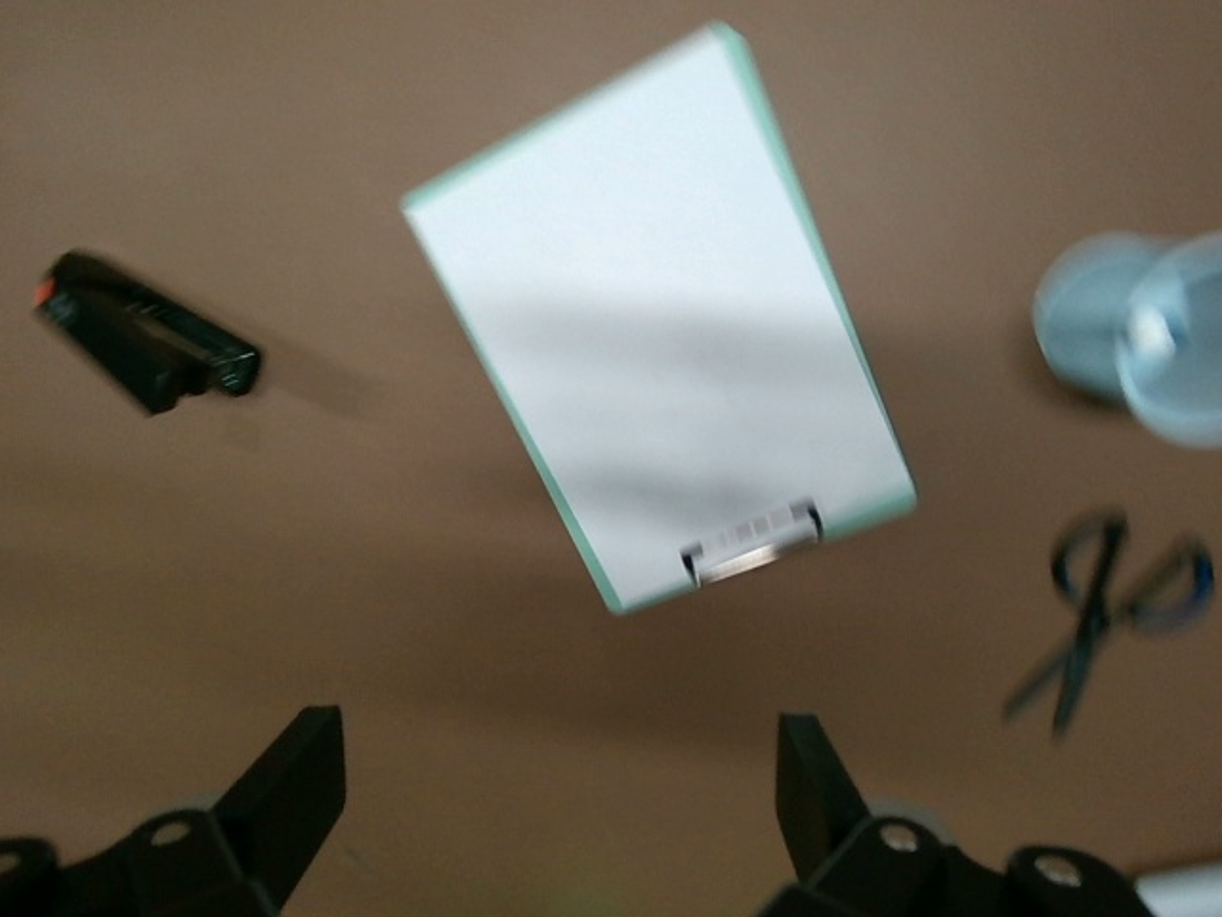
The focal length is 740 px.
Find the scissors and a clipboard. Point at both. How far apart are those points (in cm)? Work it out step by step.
Scissors: at (1148, 610), depth ≈ 48.2 cm
Clipboard: at (631, 258), depth ≈ 45.4 cm
Offset in the image plane ≈ 40.8 cm
Depth offset = 48.2 - 45.4 = 2.8 cm
Total distance = √(offset in the image plane² + depth offset²) = √(40.8² + 2.8²) = 40.9 cm
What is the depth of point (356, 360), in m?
0.494
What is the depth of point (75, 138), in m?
0.472
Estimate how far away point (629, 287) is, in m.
0.459
